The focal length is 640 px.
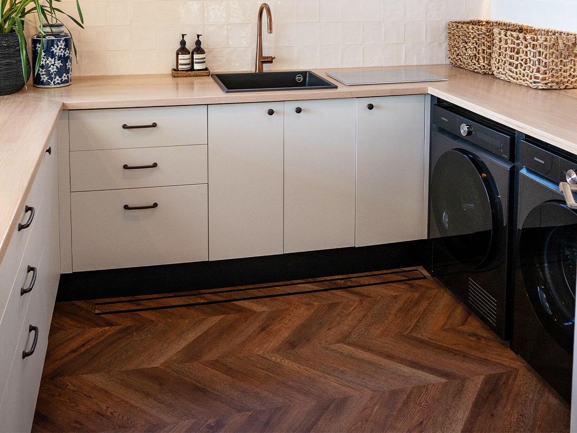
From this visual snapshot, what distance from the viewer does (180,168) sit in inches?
105

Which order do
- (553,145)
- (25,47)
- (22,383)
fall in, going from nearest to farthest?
1. (22,383)
2. (553,145)
3. (25,47)

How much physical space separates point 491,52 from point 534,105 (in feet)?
2.50

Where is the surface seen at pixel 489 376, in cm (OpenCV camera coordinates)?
(69, 55, 221)

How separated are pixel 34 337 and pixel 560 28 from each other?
2.55 m

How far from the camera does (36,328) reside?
1.67 m

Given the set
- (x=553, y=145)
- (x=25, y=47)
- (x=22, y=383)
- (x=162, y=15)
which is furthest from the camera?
(x=162, y=15)

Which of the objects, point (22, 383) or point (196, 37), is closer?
point (22, 383)

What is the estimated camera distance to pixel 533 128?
200 cm

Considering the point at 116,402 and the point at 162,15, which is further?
the point at 162,15

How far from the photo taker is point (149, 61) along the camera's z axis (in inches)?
122

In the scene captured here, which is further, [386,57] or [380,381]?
[386,57]

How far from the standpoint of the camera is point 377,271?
3112mm

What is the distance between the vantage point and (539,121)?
6.82 feet

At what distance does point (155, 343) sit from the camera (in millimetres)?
2448

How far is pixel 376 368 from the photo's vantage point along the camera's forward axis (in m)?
2.28

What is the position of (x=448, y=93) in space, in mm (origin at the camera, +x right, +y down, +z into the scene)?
(650, -498, 2611)

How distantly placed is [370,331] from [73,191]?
4.31ft

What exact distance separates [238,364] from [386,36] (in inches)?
74.8

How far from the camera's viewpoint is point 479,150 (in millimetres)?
2413

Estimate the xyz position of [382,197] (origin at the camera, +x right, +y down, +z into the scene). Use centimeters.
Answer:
(43, -9, 291)

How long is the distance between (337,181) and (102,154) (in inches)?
39.5

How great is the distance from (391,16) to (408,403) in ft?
6.69
